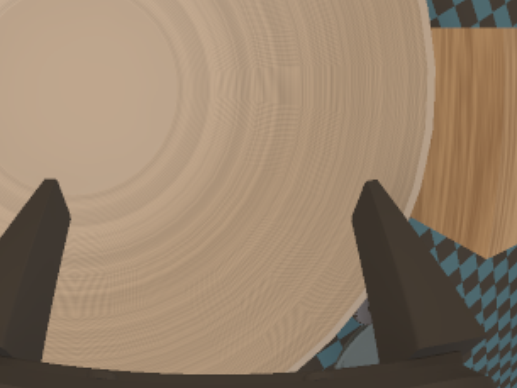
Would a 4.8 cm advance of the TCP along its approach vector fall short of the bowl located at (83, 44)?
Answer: Yes.
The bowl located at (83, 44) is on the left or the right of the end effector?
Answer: Confirmed: left.
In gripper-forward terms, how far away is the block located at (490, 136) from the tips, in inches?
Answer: Still 1.4 in.
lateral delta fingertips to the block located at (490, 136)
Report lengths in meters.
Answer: Something like 0.107 m right.
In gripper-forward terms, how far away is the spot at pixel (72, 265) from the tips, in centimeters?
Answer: 1.0 cm ahead.
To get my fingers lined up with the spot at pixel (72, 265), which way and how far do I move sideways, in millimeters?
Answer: That's 53 mm left.
